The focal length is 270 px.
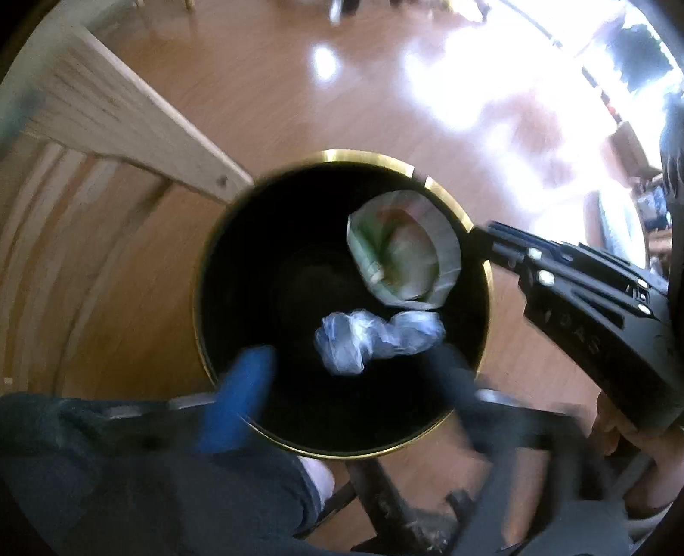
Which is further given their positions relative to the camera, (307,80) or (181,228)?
(307,80)

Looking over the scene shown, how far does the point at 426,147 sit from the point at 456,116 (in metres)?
0.18

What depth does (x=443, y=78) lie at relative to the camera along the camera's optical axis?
58.5cm

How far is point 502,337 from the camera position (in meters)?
0.48

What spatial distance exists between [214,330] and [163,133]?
153mm

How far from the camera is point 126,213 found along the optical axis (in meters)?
0.39

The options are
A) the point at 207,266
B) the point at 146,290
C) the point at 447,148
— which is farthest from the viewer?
the point at 447,148

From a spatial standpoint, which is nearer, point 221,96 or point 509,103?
point 221,96

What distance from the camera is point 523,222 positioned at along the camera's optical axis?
21.52 inches

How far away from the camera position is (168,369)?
382mm

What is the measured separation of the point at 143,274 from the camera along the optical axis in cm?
39.5

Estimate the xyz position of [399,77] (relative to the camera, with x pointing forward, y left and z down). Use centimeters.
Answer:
(55.6, -15.5, -54.4)

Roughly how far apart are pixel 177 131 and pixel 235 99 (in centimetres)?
48.6

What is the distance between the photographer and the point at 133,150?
0.346ft

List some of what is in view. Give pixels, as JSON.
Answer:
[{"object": "paper ball", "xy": [377, 341]}, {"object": "black bin", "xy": [343, 451]}]

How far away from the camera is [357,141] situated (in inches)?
19.78

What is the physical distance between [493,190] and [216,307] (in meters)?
0.63

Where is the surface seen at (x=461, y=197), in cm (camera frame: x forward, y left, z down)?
(51.6, -25.9, -17.5)
